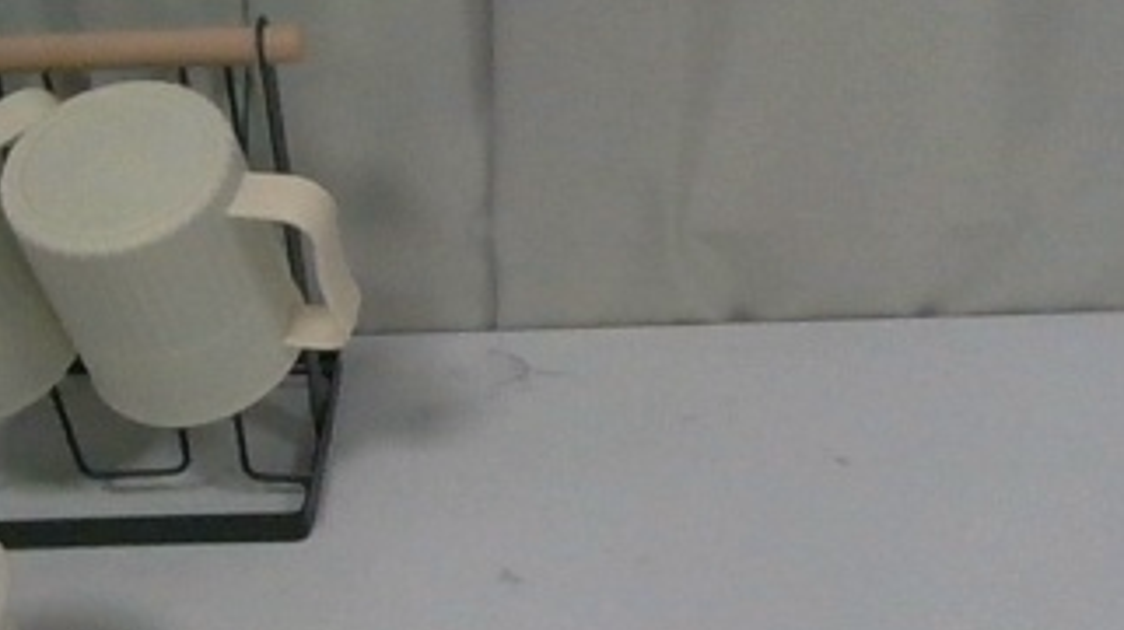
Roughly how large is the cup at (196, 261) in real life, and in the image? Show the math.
Real span ~ 11.5 cm
Opposite edges: (105, 89), (265, 392)
Span in pixels = sqrt((265 - 105)**2 + (392 - 89)**2) = 343 px
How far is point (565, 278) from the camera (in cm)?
63.2
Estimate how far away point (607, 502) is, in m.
0.542
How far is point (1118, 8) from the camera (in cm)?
55.6
